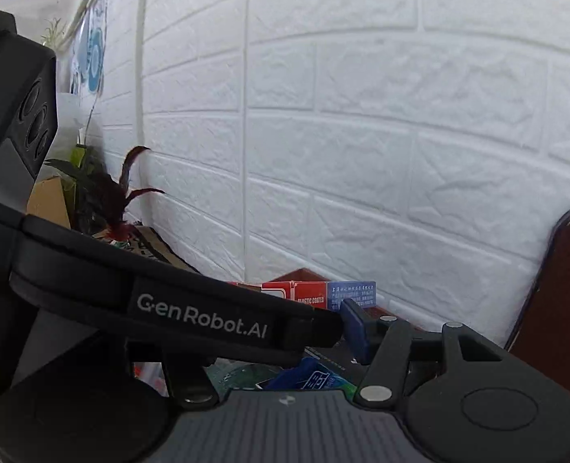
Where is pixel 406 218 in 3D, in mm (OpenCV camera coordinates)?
(98, -10, 233)

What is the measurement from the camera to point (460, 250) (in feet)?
0.674

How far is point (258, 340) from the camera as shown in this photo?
74 mm

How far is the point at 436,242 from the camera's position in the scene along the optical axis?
8.63 inches

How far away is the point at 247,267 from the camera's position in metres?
0.408

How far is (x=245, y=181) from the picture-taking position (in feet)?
1.182

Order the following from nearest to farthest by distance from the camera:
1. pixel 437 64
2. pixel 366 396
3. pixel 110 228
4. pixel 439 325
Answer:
pixel 366 396, pixel 437 64, pixel 439 325, pixel 110 228

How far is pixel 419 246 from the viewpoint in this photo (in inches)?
9.07

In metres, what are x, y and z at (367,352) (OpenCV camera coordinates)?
(0.027, 0.040, 0.093)

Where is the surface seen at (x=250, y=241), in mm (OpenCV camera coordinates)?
(-44, 13, 386)

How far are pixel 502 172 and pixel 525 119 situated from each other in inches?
1.63

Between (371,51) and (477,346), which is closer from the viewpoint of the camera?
(477,346)

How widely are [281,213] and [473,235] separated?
19.9 cm

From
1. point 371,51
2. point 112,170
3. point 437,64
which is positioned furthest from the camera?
point 112,170

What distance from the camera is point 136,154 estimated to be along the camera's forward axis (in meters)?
0.547

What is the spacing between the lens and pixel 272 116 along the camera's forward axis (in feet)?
0.986

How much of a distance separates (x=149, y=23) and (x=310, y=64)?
0.411m

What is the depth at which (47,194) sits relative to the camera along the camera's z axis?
65.2 centimetres

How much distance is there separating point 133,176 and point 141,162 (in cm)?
6.4

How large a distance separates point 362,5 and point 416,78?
81 mm

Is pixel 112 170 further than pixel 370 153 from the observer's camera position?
Yes

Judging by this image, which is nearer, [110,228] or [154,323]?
[154,323]

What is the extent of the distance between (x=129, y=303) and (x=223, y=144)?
33.5cm
